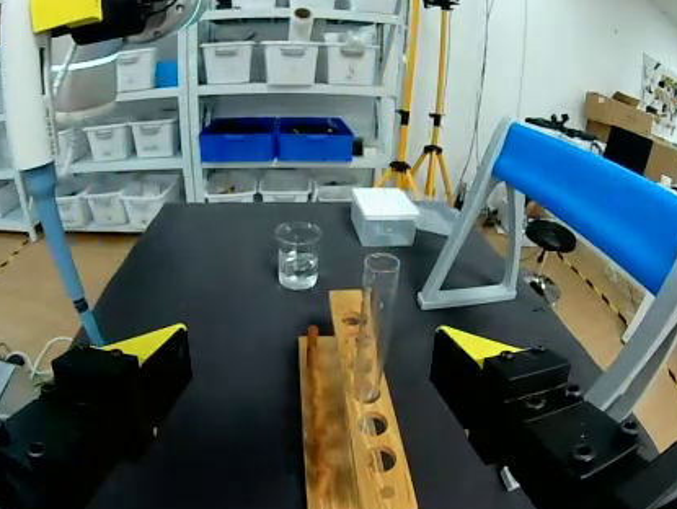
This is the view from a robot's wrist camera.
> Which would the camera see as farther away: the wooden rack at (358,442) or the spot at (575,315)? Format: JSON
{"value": "spot at (575,315)"}
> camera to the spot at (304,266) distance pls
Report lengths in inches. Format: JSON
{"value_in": 19.3}
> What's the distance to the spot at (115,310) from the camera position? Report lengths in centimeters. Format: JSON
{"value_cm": 40.9}
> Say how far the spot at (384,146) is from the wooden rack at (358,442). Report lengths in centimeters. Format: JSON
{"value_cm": 219.0}
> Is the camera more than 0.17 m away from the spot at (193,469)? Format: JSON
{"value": true}
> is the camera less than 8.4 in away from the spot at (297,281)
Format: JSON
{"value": false}
